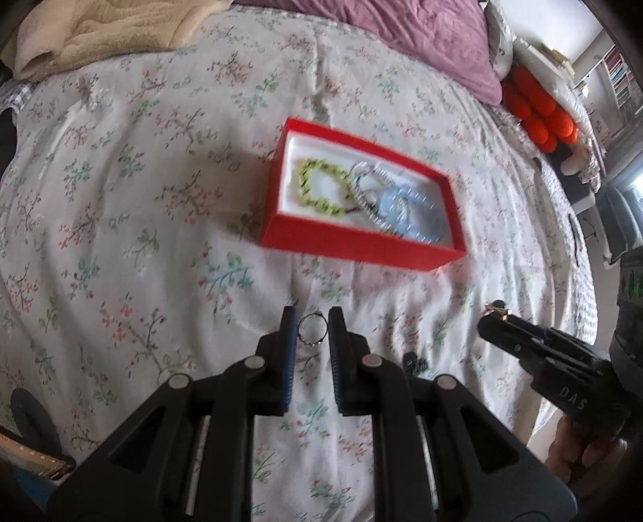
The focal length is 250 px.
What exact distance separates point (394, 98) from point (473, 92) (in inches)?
18.78

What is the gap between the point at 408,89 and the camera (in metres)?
0.31

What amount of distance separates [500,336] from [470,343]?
131 millimetres

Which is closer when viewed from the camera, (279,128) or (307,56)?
(279,128)

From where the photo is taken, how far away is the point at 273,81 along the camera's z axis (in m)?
0.25

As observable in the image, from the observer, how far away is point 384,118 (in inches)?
11.67

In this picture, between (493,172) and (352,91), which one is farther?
(493,172)

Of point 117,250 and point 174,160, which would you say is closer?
point 117,250

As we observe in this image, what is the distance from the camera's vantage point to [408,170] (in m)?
0.22

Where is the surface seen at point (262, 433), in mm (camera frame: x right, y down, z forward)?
(-35, 129, 140)

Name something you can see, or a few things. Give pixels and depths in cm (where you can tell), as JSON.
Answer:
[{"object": "flowered bed", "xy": [121, 201], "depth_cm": 16.5}, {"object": "blue bead bracelet", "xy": [414, 219]}, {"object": "green bead bracelet", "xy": [320, 187]}, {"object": "silver chain", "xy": [372, 193]}, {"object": "dark clip", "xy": [416, 363], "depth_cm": 19.8}, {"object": "thin silver ring", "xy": [312, 330]}]

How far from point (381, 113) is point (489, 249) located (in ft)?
0.82

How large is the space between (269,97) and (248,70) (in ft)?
0.17

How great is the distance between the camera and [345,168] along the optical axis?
200 millimetres

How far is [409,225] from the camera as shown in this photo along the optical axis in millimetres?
197

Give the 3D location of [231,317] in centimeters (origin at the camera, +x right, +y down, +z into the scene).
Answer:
(-5.6, 4.5, 16.4)

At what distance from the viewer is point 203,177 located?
0.629ft

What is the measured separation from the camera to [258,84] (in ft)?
0.82
